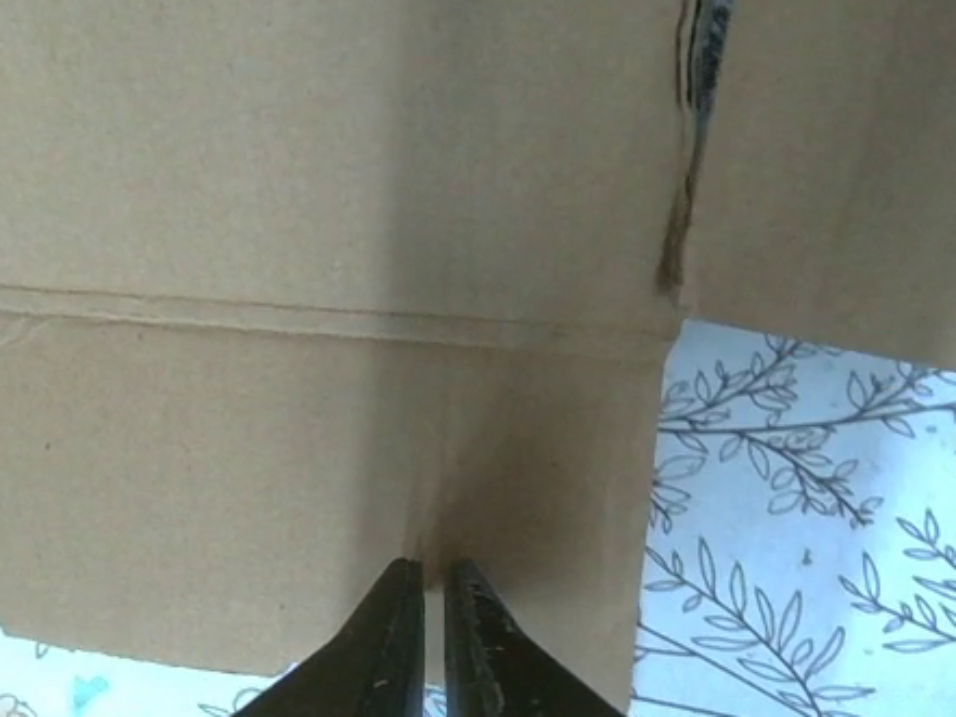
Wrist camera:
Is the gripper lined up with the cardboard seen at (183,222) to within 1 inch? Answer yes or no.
no
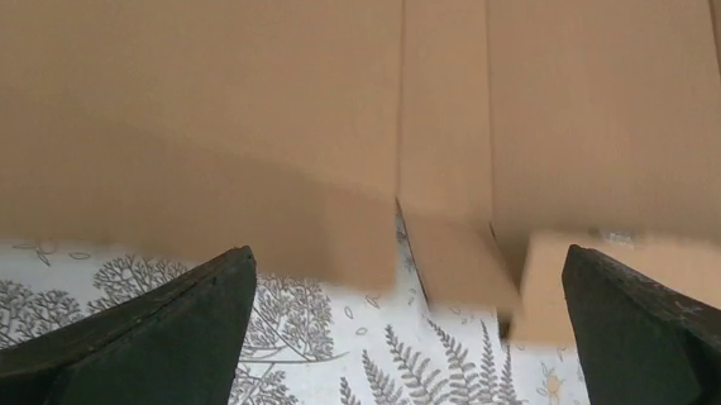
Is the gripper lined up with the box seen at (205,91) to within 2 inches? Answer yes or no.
no
